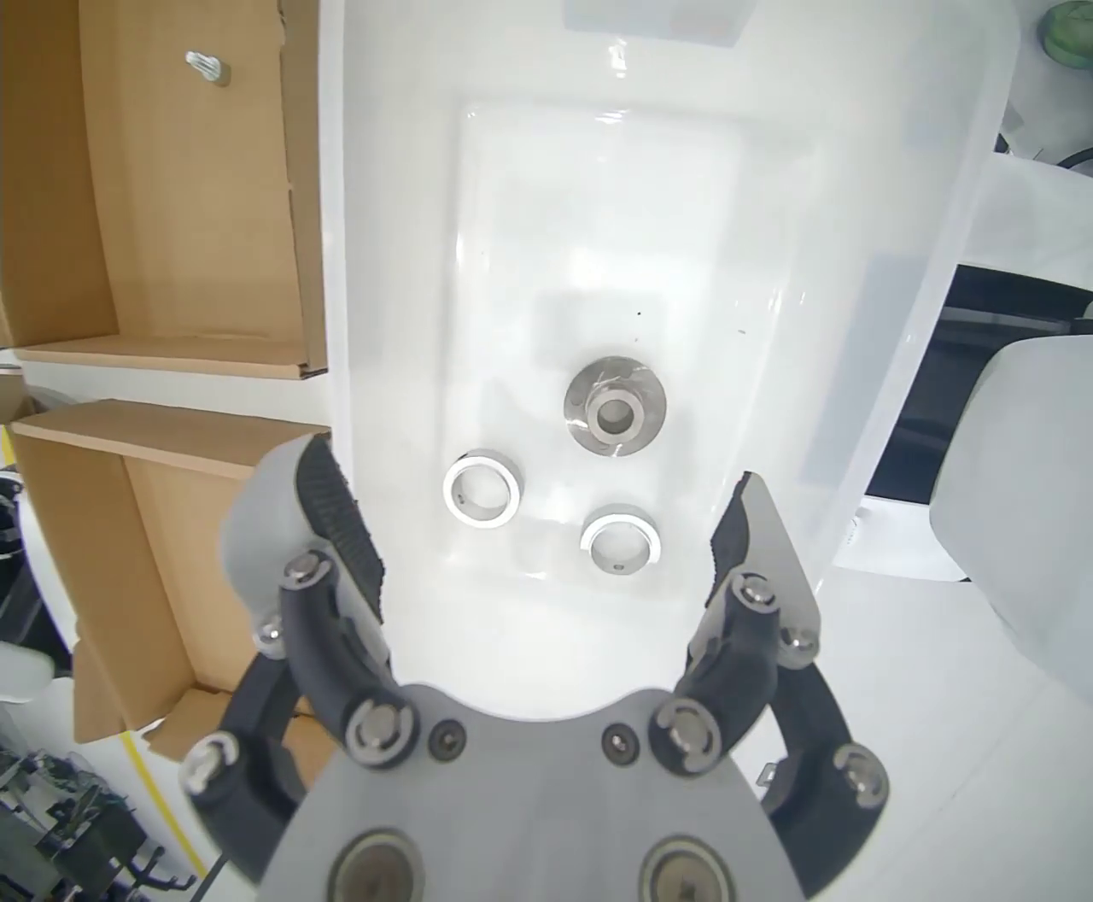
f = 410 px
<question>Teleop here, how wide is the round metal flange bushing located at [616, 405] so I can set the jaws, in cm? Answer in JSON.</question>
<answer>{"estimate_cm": 5.4}</answer>
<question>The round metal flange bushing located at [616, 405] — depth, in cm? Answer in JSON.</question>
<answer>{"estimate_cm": 21.6}</answer>
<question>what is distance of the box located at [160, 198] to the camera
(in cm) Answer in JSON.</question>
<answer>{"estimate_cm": 23.2}</answer>
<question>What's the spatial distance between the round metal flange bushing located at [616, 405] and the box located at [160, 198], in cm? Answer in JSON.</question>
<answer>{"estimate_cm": 30.5}</answer>
